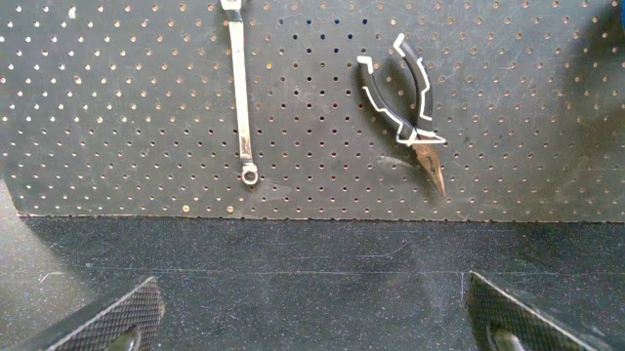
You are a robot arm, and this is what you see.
The horizontal and vertical correction to target the combination wrench seen at (239, 93) is 8 cm to the left and 1 cm up.
The lateral move that lines the hand up with the pliers seen at (424, 98) is 9 cm to the right.
From the look of it, the combination wrench seen at (239, 93) is 31 cm from the camera.
